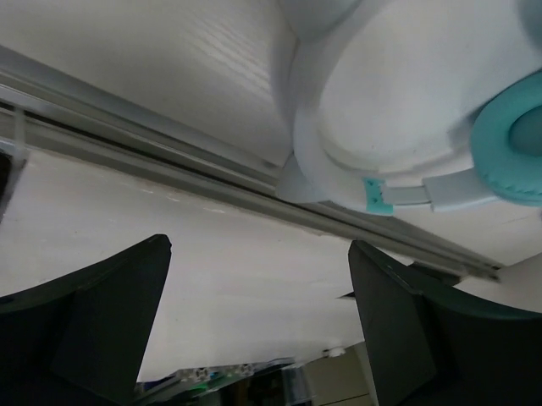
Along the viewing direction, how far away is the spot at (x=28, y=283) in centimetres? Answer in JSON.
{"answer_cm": 26.4}

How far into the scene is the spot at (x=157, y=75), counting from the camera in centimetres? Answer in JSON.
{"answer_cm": 14.9}

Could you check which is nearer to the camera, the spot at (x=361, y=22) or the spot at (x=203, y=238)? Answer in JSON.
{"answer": "spot at (x=361, y=22)"}

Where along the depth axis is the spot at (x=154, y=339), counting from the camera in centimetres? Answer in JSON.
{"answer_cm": 46.8}

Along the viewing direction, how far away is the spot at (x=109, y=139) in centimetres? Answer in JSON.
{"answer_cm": 18.6}

